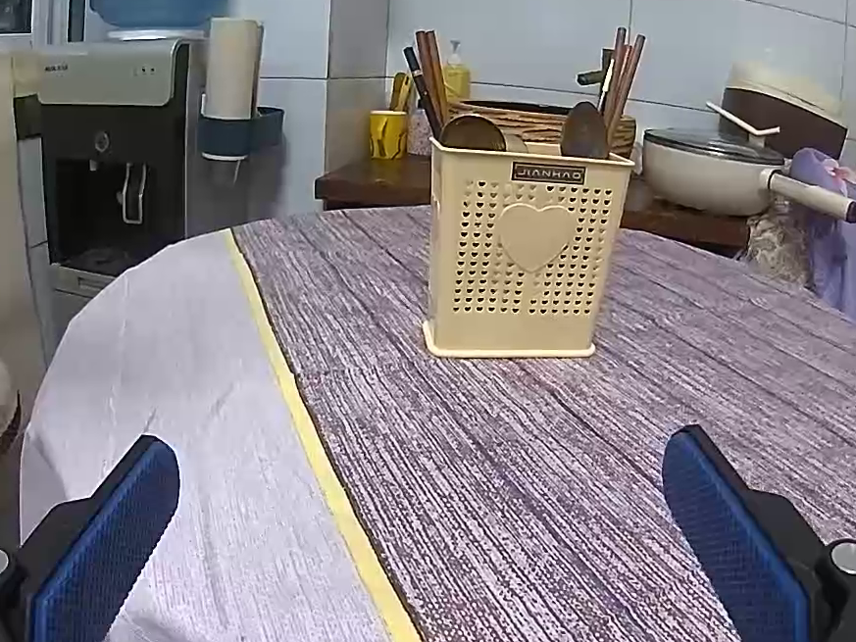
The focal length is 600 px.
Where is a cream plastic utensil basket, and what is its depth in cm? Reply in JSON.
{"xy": [523, 239], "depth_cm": 41.4}
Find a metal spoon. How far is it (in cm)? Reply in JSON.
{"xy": [582, 137], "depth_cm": 43.6}
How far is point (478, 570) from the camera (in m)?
0.24
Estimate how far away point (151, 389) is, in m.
0.36
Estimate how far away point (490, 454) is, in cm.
32.8
